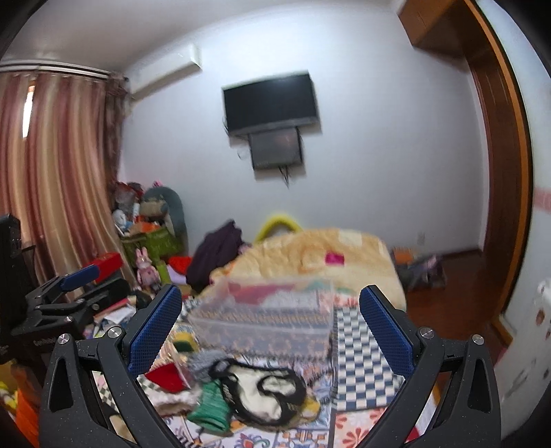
Give me the depth of pixel (288, 100). (Unit: meters) Digits only.
1.42

Which of pixel (238, 250) and pixel (291, 80) is at the greater distance from the camera?
pixel (291, 80)

By how much does the camera's distance to pixel (121, 173) exceed its distance to pixel (392, 96) (meters)? Digits only.
0.63

Distance, pixel (392, 96) to pixel (291, 80) (meters)? Digits only.
0.84

If I'm looking through this camera, how far away is pixel (416, 133) (meters)? Digits only.
1.32

How far back from the lens is pixel (399, 140) (meters)? Digits only.
1.38

